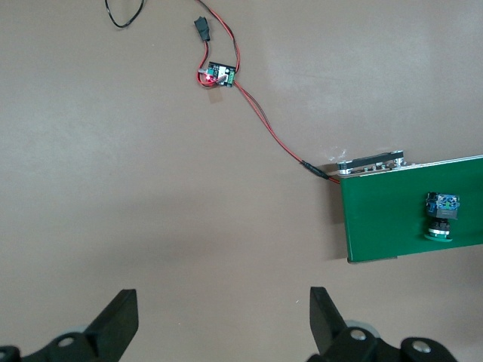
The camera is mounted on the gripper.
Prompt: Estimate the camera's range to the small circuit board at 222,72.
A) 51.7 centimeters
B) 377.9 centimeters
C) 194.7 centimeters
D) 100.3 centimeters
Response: A

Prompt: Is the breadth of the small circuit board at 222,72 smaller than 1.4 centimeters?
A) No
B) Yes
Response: A

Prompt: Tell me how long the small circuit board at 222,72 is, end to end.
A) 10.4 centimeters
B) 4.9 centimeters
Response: B

